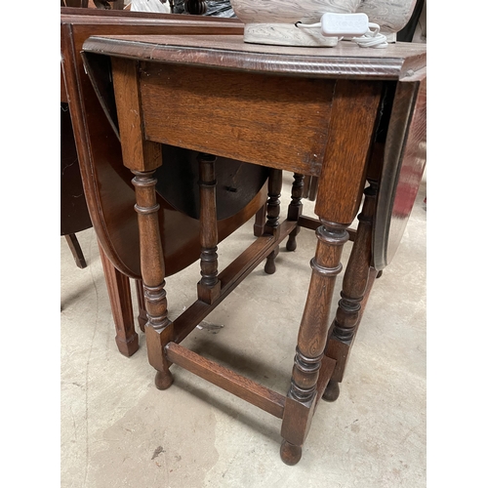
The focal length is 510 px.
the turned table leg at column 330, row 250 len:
66 centimetres
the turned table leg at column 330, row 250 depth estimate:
91 centimetres
